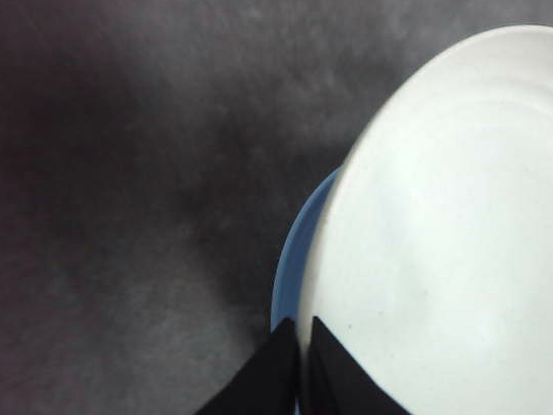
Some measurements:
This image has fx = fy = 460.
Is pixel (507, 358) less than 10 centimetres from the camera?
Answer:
no
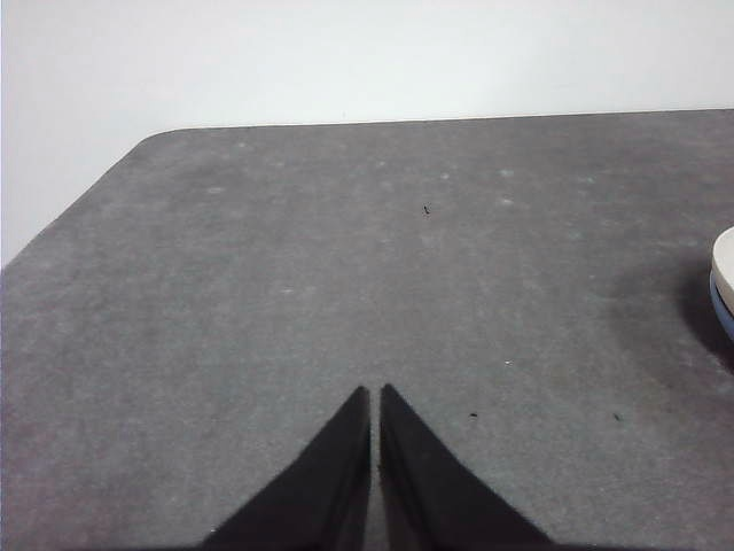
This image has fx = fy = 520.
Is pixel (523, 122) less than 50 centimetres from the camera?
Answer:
no
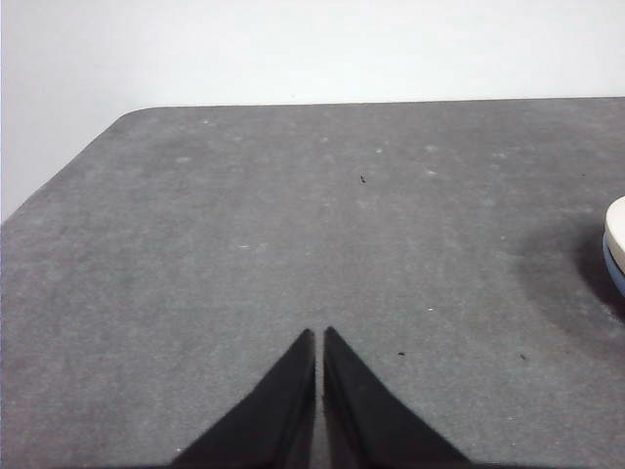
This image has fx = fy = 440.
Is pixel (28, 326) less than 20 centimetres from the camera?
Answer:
no
